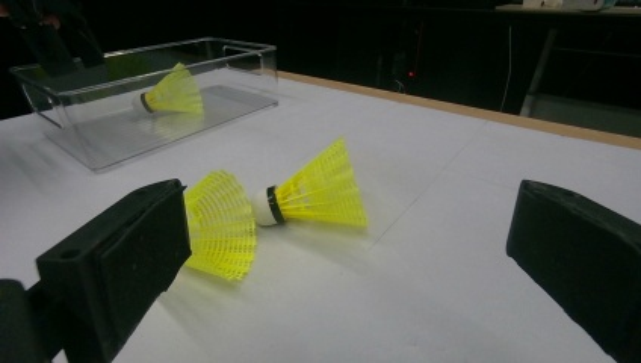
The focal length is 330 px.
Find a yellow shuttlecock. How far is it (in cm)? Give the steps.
Pixel: (316, 197)
Opposite edges: (253, 208), (354, 181)
Span in the image = sqrt((354 - 253)^2 + (208 - 181)^2) = 105 px
Physical span: about 7.2 cm
Depth = focal length * physical span / span in the image = 330 * 7.2 / 105 = 22.6 cm
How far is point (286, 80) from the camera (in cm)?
56.7
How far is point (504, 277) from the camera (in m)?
0.197
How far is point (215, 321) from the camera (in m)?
0.174
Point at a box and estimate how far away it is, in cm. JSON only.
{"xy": [94, 124], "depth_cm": 29.0}
